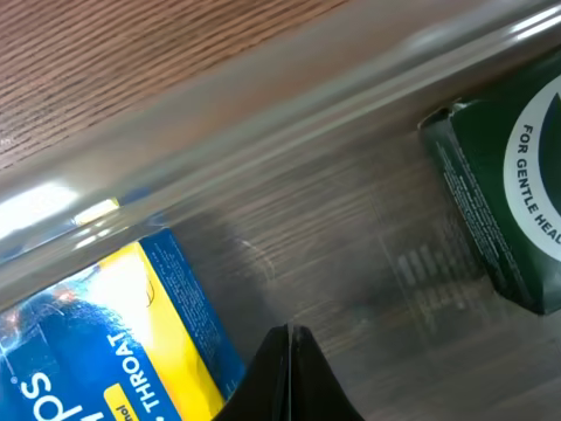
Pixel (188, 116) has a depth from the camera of 12.5 cm.
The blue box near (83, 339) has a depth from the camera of 9.9 cm.
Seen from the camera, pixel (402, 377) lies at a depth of 13.2 cm.
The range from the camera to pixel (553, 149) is 9.5 cm.
